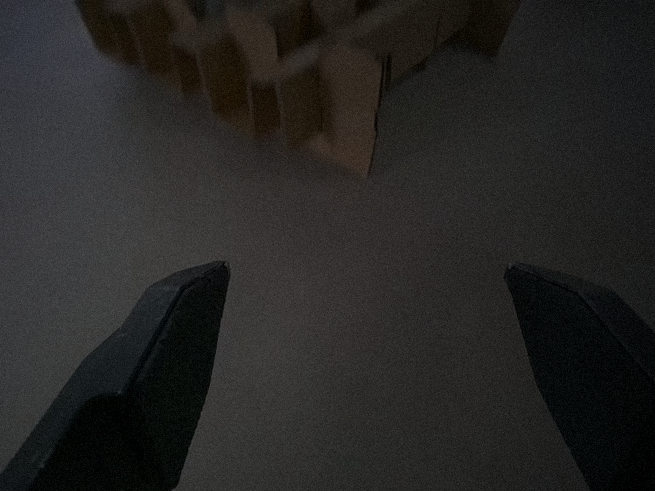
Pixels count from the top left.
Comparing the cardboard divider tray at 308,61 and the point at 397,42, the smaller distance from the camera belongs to the cardboard divider tray at 308,61.
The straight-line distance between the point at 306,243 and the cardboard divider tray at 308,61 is 0.066 metres.
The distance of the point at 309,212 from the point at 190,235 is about 0.042 metres.
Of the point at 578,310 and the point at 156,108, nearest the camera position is the point at 578,310.
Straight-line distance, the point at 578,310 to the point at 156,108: 0.187 metres.
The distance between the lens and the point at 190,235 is 0.137 metres.
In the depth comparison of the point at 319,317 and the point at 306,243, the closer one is the point at 319,317.
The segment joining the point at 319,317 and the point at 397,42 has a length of 0.136 metres.
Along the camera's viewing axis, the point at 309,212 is 0.145 metres out.
